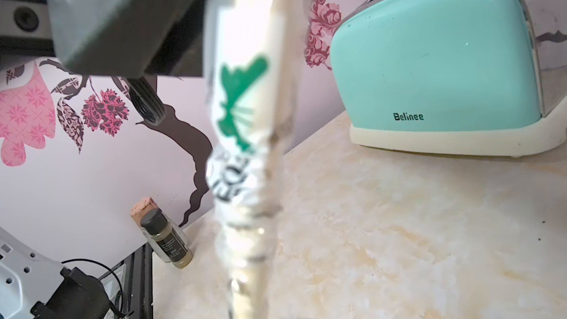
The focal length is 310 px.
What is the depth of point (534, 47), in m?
0.282
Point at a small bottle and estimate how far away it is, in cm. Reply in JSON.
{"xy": [167, 242], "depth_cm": 53.3}
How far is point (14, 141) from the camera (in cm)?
58.7
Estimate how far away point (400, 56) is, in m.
0.367
